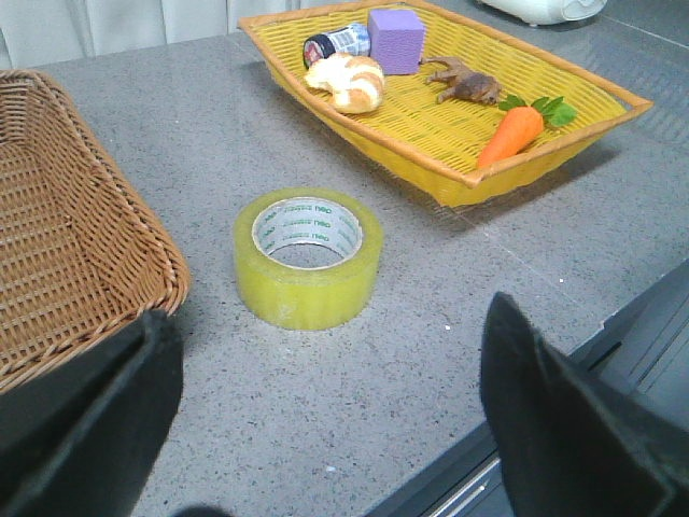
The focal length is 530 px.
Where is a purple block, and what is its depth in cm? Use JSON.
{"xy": [395, 29], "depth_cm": 64.8}
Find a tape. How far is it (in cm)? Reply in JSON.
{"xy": [287, 295], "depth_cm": 35.9}
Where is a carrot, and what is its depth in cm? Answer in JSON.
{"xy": [522, 124], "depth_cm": 53.5}
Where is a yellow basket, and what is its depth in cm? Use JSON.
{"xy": [429, 142], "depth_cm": 57.3}
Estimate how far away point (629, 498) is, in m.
0.067
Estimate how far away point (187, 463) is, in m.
0.304
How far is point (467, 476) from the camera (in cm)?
34.8
